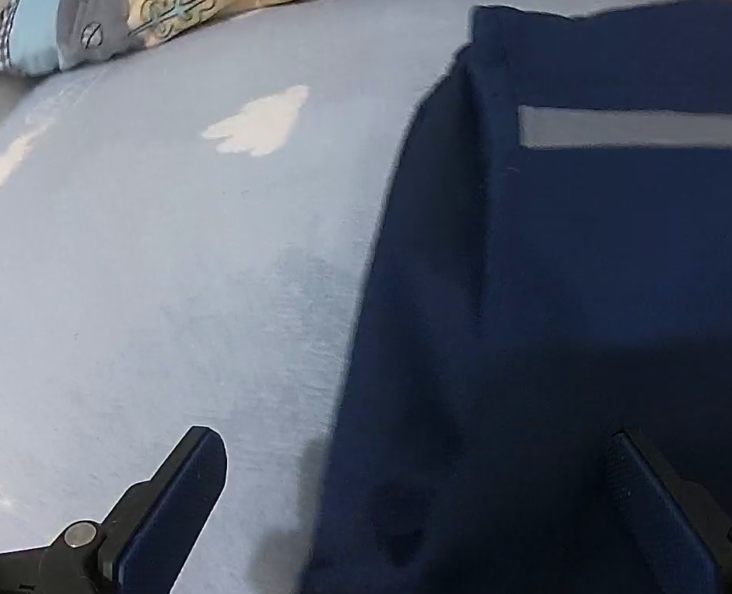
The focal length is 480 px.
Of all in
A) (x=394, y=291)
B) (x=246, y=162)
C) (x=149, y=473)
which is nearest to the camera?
(x=394, y=291)

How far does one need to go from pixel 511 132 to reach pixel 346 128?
134 millimetres

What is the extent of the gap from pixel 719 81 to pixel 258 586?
0.27 m

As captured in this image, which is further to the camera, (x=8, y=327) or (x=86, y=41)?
(x=86, y=41)

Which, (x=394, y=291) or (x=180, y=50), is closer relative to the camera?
(x=394, y=291)

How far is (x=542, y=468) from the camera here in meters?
0.10

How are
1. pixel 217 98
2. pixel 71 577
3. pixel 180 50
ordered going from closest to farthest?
1. pixel 71 577
2. pixel 217 98
3. pixel 180 50

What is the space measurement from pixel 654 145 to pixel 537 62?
7.2cm

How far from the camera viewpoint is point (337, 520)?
10.9 cm

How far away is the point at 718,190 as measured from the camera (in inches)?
5.02

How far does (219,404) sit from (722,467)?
0.17 m

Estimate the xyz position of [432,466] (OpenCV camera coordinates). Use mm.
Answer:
(16, 41, 110)

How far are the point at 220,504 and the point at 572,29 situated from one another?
0.872 feet

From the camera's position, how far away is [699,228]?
4.81 inches

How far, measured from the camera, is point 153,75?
1.423ft

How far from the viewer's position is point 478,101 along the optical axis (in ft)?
0.60

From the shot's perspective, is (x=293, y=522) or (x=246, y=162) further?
(x=246, y=162)

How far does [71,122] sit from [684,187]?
54.6 centimetres

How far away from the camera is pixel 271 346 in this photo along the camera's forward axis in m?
0.19

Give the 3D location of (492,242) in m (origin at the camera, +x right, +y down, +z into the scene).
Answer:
(0.037, -0.016, 0.137)

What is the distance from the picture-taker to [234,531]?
143mm

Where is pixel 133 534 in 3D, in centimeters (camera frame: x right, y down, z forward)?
(-4.2, 4.2, 7.0)

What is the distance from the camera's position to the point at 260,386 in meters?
0.18
